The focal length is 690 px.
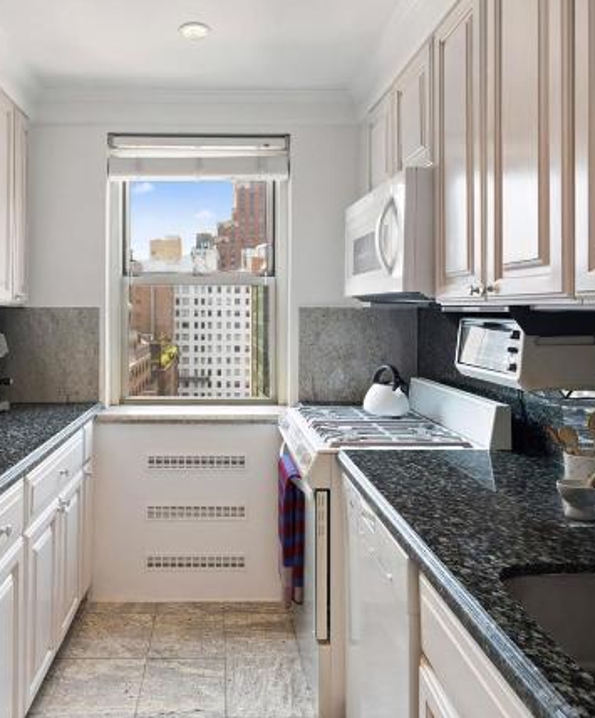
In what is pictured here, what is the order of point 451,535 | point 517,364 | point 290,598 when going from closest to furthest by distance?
1. point 451,535
2. point 517,364
3. point 290,598

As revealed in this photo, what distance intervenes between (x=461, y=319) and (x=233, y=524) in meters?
1.44

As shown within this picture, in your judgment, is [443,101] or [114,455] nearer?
[443,101]

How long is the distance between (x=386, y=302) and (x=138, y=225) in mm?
1379

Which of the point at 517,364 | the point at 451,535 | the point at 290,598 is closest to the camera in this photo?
the point at 451,535

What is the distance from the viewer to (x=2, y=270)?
2804 mm

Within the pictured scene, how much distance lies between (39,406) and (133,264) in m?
0.89

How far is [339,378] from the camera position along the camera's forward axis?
3523mm

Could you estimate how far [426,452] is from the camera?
2287 millimetres

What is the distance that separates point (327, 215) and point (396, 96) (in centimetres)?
85

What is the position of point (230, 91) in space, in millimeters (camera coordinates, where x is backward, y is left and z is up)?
(-3310, 332, 1310)

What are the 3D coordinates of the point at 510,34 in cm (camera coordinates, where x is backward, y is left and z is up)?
(-167, -50, 77)

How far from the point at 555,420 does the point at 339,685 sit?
112 cm

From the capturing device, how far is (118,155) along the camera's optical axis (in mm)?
3355

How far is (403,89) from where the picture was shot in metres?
2.62

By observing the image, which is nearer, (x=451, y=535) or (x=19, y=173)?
(x=451, y=535)

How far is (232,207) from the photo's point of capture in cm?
363

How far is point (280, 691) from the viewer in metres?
2.54

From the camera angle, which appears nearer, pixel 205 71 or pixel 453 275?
pixel 453 275

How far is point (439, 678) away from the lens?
1.30m

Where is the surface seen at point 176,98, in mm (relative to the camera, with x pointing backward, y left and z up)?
(-3302, 596, 1283)

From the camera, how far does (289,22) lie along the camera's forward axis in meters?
2.57

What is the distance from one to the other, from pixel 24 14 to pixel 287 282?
68.3 inches
